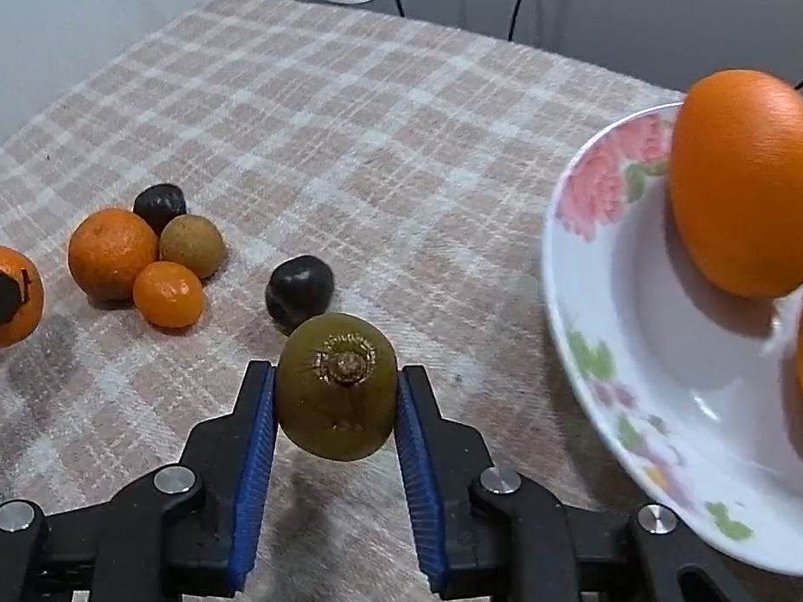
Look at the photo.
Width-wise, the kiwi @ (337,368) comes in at 2.6 cm.
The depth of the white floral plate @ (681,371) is 13.6 cm.
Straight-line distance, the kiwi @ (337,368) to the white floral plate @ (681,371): 11.3 cm.
